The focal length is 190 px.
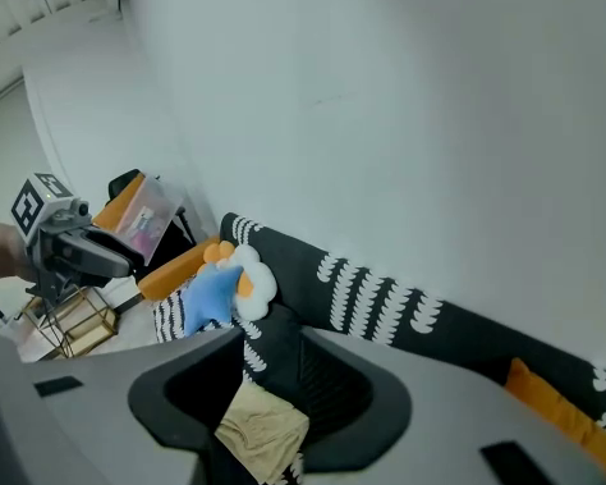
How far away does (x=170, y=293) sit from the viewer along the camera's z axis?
927mm

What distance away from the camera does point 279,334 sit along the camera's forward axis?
2.184 ft

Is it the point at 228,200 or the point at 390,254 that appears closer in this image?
the point at 390,254

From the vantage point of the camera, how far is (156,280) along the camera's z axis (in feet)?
2.814

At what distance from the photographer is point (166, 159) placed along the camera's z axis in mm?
1303

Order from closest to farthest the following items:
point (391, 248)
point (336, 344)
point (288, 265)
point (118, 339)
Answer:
1. point (336, 344)
2. point (391, 248)
3. point (288, 265)
4. point (118, 339)

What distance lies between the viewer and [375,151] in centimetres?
28.7

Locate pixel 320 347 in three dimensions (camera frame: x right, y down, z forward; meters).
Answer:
(0.009, 0.050, 0.088)

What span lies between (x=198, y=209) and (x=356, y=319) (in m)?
1.548

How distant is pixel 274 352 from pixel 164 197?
114.9 cm

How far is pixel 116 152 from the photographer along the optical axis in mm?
1027

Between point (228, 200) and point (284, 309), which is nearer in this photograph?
point (284, 309)

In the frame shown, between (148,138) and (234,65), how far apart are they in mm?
1373

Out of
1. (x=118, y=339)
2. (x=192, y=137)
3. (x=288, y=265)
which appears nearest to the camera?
(x=288, y=265)

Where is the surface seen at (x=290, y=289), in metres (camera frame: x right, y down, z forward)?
(-0.041, 0.168, 0.676)

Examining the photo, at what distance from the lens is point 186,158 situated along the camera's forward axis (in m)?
1.249

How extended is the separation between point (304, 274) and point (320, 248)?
9.6 cm

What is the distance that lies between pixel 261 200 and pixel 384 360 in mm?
662

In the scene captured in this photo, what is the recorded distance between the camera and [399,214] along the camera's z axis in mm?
315

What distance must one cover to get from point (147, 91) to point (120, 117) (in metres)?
0.307

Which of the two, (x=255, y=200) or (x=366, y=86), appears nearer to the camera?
(x=366, y=86)

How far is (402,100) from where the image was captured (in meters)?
0.213

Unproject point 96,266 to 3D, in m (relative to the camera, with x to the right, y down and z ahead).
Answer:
(-0.232, 0.031, 0.147)
